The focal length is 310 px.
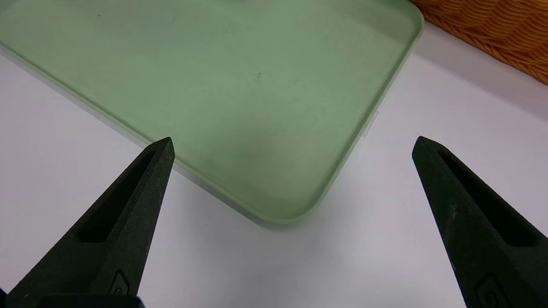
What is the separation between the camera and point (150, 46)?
30.4 cm

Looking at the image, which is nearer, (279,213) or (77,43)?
(279,213)

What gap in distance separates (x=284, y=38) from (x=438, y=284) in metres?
0.25

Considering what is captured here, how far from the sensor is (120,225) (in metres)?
0.07

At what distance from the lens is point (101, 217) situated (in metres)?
0.08

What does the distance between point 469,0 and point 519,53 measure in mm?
72

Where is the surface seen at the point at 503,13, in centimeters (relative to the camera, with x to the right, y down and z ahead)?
(19.0, -11.6, 26.5)

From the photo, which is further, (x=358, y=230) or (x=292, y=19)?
(x=292, y=19)

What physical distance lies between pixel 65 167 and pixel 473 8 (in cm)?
37.6

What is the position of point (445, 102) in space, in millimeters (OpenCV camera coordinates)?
(155, -46, 288)

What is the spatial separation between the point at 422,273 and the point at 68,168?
0.947ft

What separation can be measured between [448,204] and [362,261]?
0.491 ft

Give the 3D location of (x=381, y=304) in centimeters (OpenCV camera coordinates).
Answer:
(7.5, 10.6, 21.7)

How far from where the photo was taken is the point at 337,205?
246 millimetres

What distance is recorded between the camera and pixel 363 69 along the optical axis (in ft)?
0.98

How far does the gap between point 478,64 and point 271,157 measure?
0.735 feet

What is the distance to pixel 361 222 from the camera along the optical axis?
0.24 m

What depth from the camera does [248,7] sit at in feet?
1.07

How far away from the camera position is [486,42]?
0.30m

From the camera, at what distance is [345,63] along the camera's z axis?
0.988 ft
